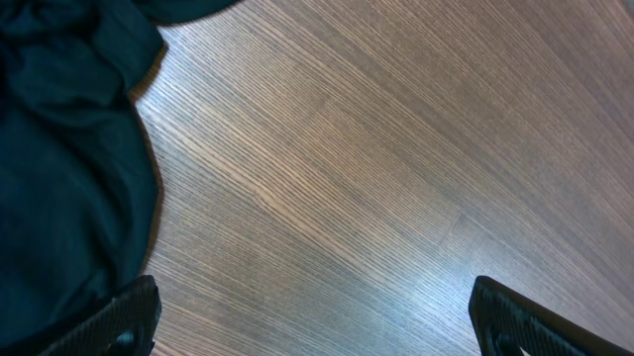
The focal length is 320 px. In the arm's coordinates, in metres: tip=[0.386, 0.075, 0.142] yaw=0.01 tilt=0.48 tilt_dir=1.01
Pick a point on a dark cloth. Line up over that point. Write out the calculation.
Dark cloth: pixel (80, 44)
Spot straight below the gripper: (260, 212)
Error right in the image ~ -0.109 m
Error up in the image ~ 0.107 m
Image right, in the arm's axes = (cos(yaw), sin(yaw)) = (cos(0.01), sin(0.01)) = (1.000, 0.010)
Image up, in the arm's axes = (-sin(yaw), cos(yaw)) = (-0.010, 1.000)
Move = error right * image right + error up * image up = -0.109 * (1.000, 0.010) + 0.107 * (-0.010, 1.000) = (-0.110, 0.106) m
Target = tip + move = (0.386, 0.075) + (-0.110, 0.106) = (0.276, 0.181) m
Length of the move = sqrt((-0.110)**2 + 0.106**2) = 0.153 m
Lined up already (within 0.02 m)? 0.153 >= 0.02, so no
